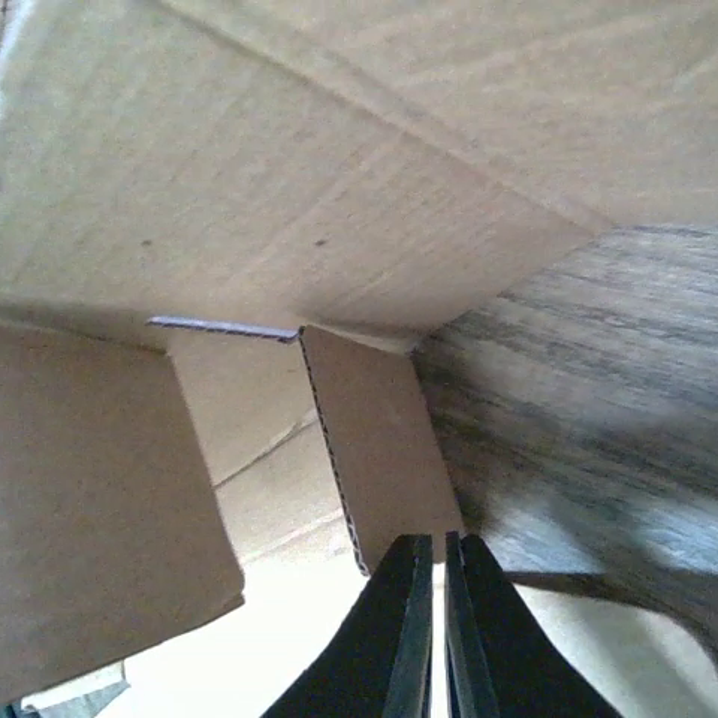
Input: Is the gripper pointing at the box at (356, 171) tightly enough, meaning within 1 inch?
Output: No
